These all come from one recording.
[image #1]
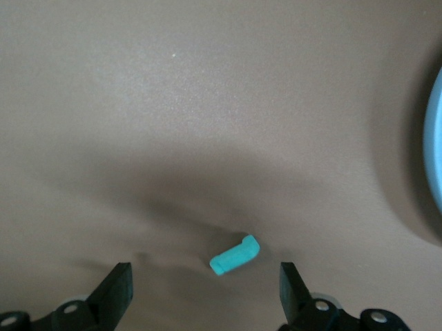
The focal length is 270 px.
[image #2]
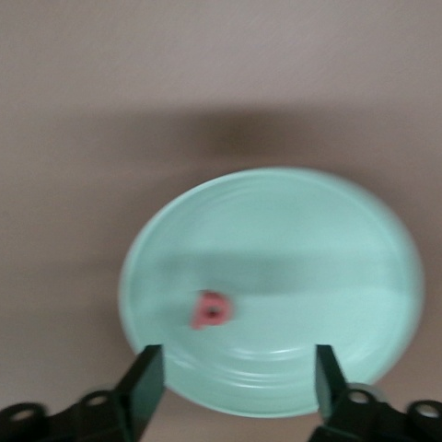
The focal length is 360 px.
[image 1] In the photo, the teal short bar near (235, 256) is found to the right of the gripper.
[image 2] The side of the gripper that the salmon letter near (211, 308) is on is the left.
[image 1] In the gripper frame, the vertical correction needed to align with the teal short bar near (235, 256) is 0.3 inches up.
